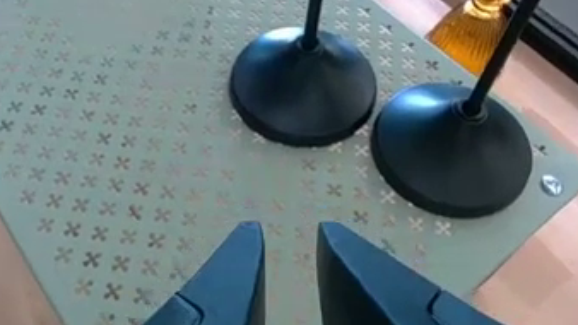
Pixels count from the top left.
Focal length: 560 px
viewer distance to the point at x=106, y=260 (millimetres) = 211
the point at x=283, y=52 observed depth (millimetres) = 247
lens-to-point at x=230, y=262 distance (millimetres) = 85
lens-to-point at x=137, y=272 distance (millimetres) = 209
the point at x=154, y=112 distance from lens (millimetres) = 252
